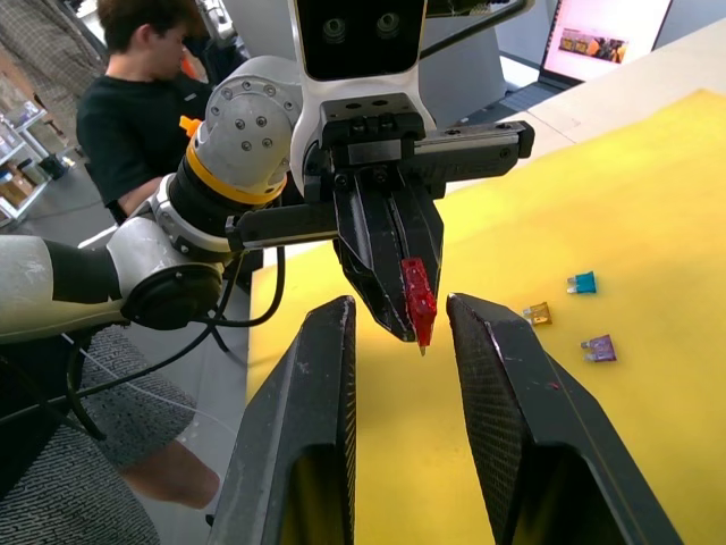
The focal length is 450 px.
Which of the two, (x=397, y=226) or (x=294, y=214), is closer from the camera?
(x=397, y=226)

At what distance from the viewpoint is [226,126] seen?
237 millimetres

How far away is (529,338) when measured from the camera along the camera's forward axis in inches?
2.89

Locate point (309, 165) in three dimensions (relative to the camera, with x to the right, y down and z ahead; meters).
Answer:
(-0.021, -0.040, 0.173)

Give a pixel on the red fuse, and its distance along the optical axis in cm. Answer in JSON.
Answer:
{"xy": [418, 300], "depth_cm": 10.7}

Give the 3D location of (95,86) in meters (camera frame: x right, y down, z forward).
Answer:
(-0.565, -0.379, 0.924)

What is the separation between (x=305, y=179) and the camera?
17.2 centimetres

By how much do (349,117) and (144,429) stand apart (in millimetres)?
833

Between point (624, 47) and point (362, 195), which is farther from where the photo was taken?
point (624, 47)

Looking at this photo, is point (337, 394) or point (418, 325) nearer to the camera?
point (337, 394)

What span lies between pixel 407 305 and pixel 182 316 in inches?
9.57

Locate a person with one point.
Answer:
(146, 114)

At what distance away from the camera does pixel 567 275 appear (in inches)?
13.69

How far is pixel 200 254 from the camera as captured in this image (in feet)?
0.97

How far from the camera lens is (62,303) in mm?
267

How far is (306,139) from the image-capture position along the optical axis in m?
0.18

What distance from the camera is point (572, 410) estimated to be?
0.205 feet

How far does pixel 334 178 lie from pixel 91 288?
208 millimetres

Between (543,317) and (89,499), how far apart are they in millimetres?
596
